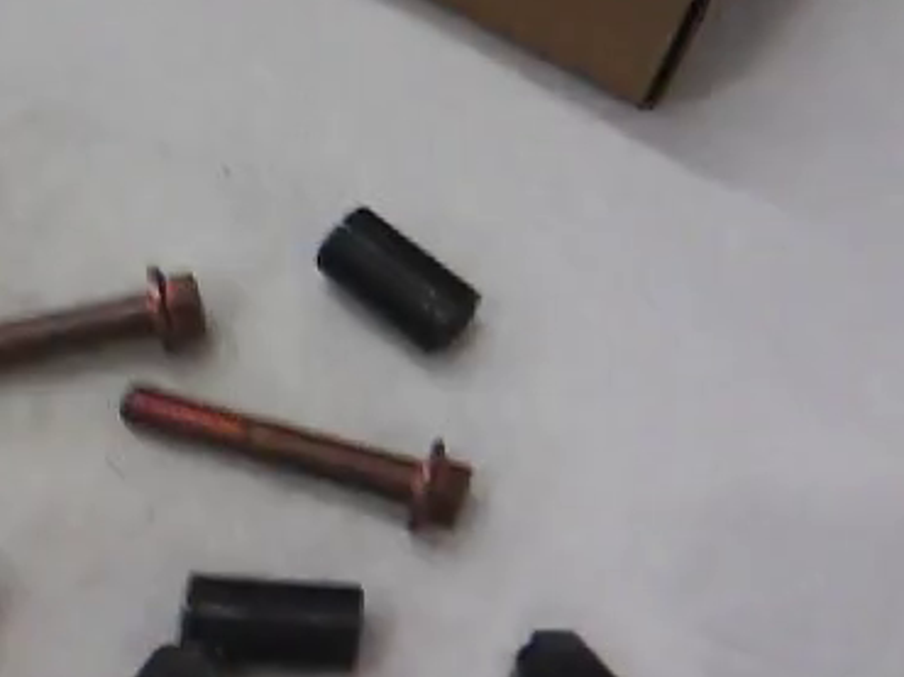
Measured along its longest side, the sleeve is about 3 centimeters.
In this image, the depth of the sleeve is roughly 22 centimeters.
